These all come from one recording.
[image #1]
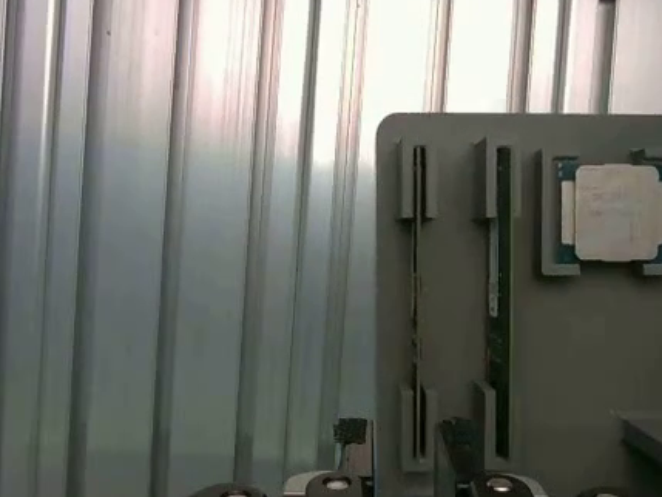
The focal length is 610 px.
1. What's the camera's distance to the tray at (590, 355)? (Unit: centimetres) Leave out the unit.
28.0
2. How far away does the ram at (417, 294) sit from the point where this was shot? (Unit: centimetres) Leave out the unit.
27.9
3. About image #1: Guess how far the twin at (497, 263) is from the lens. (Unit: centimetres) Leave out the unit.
26.6
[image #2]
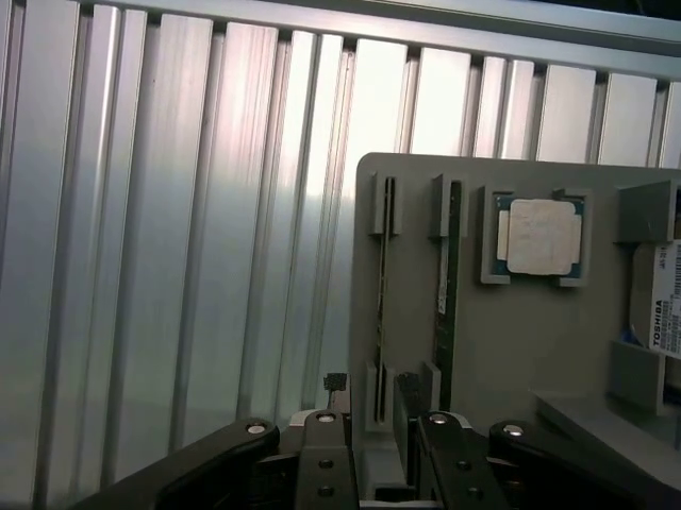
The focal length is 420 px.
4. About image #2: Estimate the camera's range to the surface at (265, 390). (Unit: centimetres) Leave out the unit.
25.9
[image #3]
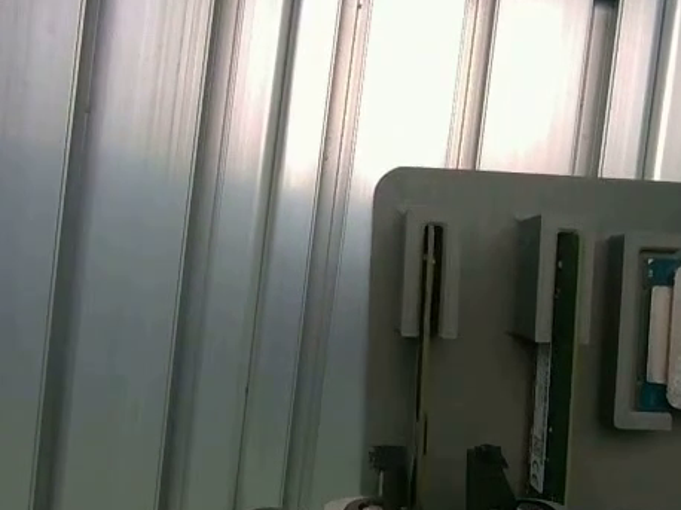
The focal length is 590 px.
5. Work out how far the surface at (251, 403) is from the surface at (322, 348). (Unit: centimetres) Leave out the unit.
2.9
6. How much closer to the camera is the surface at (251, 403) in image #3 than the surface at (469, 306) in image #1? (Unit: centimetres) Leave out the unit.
9.2
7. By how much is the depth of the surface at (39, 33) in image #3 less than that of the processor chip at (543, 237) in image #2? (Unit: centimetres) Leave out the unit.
4.4
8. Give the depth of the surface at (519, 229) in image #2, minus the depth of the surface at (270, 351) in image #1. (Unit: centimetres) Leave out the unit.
-5.1
